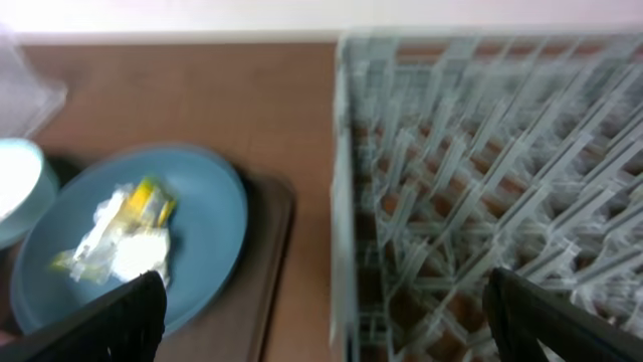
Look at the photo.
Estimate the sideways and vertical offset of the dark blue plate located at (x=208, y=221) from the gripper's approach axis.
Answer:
Left: 120 mm, down: 115 mm.
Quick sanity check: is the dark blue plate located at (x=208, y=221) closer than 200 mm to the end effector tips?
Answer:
No.
